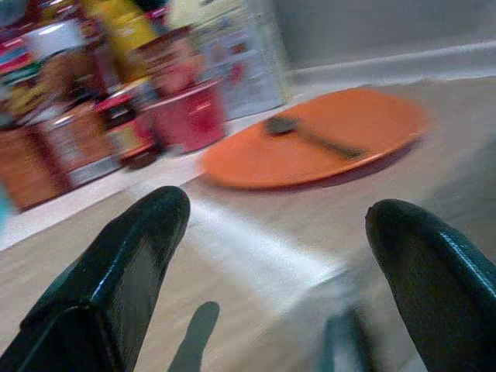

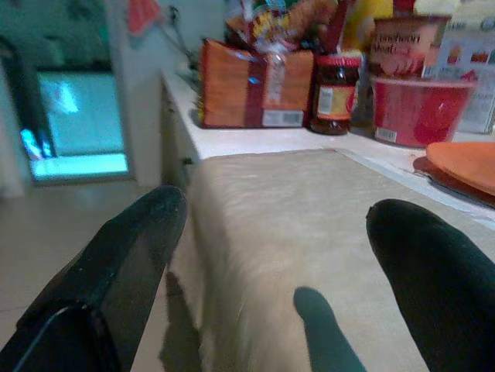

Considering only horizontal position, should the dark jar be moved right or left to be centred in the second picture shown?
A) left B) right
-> A) left
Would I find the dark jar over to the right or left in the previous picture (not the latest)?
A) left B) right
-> A) left
